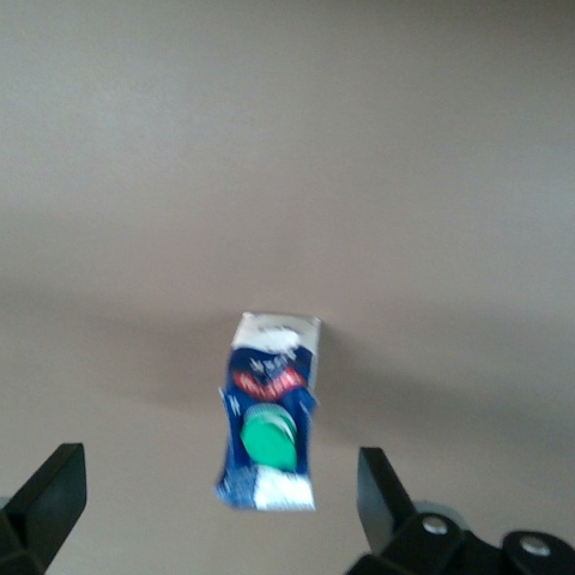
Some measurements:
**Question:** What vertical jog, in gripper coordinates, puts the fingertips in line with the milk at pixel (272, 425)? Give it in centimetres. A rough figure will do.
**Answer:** Down: 3 cm.

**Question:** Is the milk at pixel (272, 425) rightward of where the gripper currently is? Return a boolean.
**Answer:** True

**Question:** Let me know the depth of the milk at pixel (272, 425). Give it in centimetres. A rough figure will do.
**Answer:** Approx. 26 cm.

